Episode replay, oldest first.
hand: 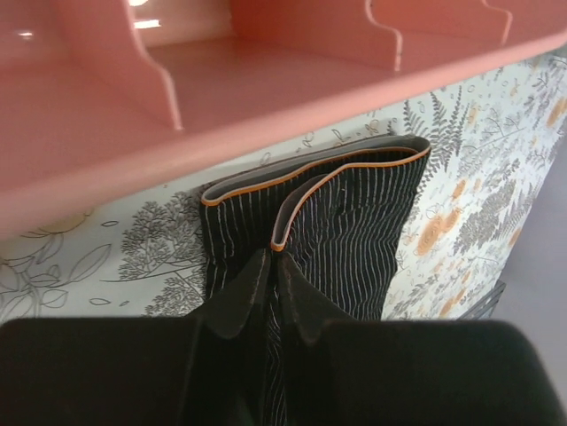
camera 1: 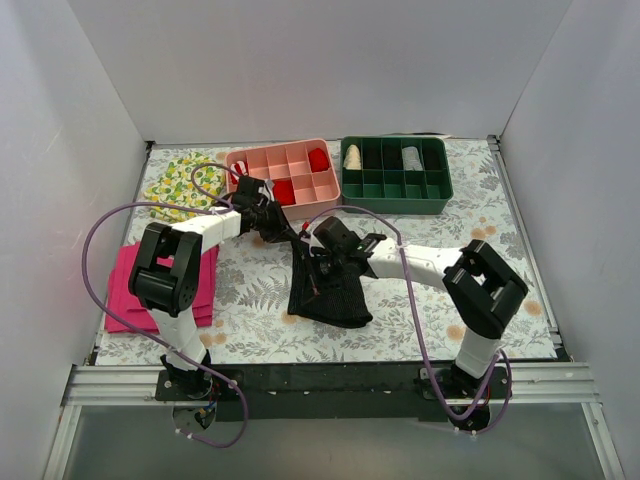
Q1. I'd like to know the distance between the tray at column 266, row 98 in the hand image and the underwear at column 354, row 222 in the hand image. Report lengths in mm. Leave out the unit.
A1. 168

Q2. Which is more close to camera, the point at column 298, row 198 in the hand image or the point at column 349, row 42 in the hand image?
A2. point at column 349, row 42 in the hand image

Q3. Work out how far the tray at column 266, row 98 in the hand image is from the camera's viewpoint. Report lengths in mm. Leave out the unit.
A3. 70

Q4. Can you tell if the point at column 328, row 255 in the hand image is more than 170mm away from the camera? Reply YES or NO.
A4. YES

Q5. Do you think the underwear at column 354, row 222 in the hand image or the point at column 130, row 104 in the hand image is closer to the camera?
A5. point at column 130, row 104 in the hand image

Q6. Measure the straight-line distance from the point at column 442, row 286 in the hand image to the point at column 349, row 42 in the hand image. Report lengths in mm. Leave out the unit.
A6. 438

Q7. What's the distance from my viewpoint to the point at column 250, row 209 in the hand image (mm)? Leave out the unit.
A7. 162

